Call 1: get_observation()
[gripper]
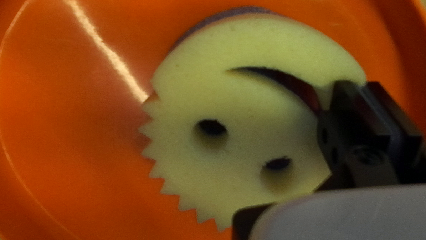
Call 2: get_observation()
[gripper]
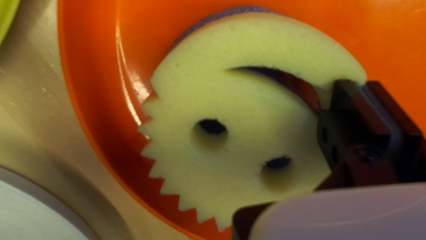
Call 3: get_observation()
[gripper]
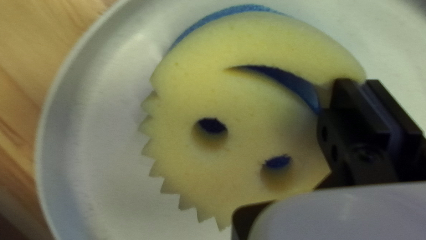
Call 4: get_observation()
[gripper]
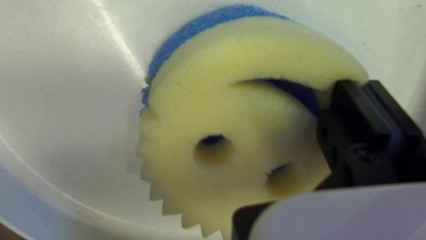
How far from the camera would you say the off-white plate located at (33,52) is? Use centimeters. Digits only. 16.8
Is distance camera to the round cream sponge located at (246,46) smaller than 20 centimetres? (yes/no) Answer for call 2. yes
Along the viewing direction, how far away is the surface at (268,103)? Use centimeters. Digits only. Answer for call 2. 15.4
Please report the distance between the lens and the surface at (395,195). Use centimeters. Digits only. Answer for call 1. 7.9
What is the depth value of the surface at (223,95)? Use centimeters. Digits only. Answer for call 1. 15.3
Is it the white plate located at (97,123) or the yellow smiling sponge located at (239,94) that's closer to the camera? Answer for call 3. yellow smiling sponge
